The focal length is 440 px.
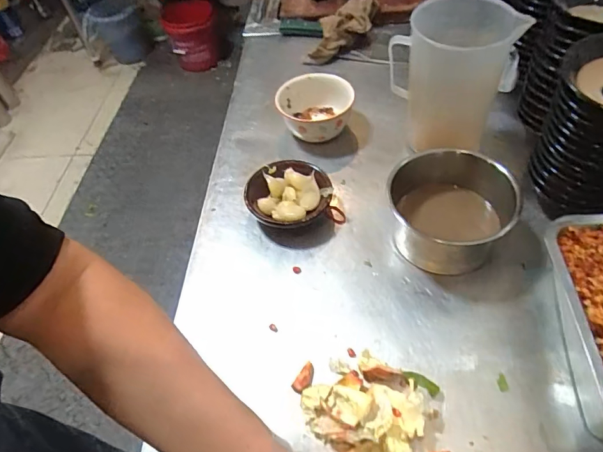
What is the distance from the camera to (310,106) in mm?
779

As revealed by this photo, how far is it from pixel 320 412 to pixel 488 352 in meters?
0.199

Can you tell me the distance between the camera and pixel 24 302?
0.299 metres

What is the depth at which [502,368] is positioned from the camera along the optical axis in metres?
0.470

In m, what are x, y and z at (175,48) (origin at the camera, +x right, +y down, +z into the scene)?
(-0.624, -0.883, 2.224)

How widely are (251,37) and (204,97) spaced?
126.2 centimetres

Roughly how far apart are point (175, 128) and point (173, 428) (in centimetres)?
199.7

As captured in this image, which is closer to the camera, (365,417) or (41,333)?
(41,333)

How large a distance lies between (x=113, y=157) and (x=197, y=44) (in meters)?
0.711

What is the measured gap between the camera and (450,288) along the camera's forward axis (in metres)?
0.544

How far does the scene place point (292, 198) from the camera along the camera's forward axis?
62.8 centimetres

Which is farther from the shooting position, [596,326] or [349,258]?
[349,258]

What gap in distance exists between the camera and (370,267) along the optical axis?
0.574m

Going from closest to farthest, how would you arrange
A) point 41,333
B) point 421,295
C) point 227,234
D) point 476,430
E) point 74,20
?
point 41,333 < point 476,430 < point 421,295 < point 227,234 < point 74,20

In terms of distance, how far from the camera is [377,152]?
0.691 m

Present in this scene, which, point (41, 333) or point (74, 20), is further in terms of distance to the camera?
point (74, 20)

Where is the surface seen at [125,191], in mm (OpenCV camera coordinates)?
(-743, -145, 1905)

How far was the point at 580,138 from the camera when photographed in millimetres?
490

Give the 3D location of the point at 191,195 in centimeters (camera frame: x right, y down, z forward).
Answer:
(-45.7, -13.0, 187.1)

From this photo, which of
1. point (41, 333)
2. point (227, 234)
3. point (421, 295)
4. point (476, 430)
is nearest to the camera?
point (41, 333)

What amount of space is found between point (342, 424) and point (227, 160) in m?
0.457

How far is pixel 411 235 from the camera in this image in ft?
1.817

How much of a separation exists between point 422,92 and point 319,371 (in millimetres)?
453
